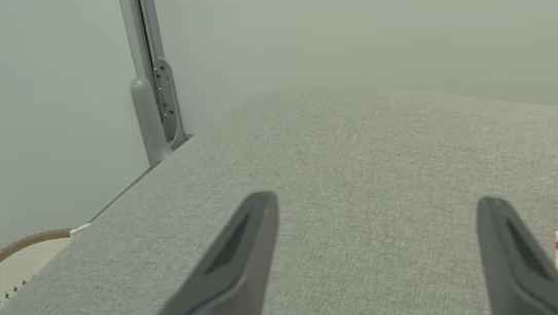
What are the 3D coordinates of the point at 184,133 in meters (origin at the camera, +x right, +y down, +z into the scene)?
(-0.193, -0.048, 1.107)

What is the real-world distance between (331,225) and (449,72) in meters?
0.604

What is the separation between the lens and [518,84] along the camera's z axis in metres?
0.790

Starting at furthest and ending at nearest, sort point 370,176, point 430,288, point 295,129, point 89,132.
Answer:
1. point 89,132
2. point 295,129
3. point 370,176
4. point 430,288

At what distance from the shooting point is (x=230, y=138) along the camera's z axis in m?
0.459

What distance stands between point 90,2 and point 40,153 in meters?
0.237

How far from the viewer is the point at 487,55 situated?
79.1 cm

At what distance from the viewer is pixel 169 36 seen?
100.6 cm

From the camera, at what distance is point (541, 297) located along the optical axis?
0.072 metres

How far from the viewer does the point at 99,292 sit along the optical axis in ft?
0.976

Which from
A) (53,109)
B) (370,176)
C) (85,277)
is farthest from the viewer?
(53,109)

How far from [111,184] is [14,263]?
0.228 meters

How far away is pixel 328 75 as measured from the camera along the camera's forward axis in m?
0.907

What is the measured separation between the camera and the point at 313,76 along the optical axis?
92.3cm

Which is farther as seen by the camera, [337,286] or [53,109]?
[53,109]

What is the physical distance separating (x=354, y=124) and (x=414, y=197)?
5.21 inches

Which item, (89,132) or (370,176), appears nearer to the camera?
(370,176)

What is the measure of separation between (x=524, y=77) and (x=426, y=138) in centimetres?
48.5

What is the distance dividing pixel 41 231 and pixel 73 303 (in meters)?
0.495

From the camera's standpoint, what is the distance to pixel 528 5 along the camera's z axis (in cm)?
73.4

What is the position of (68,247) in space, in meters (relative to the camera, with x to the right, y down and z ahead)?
(-0.138, 0.061, 0.353)

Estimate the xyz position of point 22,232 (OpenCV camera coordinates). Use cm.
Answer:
(-33.6, 10.1, 71.4)
